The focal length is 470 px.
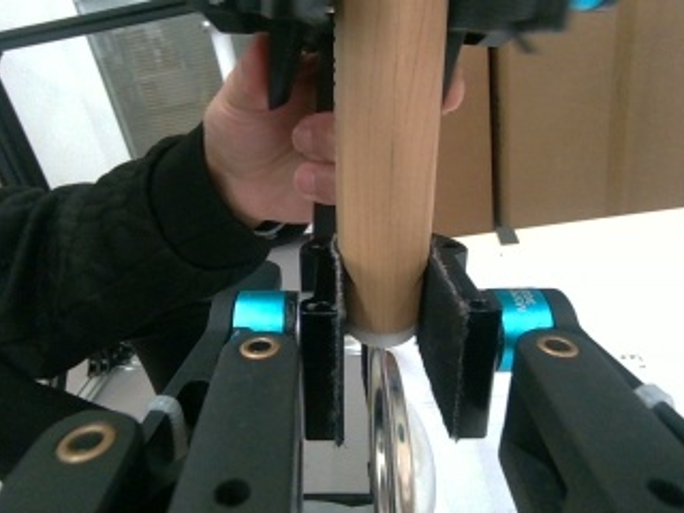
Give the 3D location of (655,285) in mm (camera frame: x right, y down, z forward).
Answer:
(268, 25, 402)

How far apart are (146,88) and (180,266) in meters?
2.27

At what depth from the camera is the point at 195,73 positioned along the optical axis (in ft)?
7.37

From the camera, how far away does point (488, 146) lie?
1713 mm

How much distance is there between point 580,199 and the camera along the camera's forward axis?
177.3cm

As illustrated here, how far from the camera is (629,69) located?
1.58 meters

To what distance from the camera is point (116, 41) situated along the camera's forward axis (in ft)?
6.98

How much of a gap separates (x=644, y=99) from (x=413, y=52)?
1930mm

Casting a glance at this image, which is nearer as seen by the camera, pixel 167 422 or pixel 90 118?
pixel 167 422

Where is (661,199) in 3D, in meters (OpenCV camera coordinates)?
(1.228, -0.218, 1.804)

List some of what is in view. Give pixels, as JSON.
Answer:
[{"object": "round metal disc", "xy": [392, 426]}]

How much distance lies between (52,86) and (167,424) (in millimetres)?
2452

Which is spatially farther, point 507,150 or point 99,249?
point 507,150

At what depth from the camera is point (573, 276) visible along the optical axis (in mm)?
433

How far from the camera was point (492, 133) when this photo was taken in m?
1.72

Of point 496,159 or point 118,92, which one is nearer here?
point 496,159

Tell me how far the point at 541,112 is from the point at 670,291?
55.60 inches

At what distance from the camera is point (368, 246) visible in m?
0.10
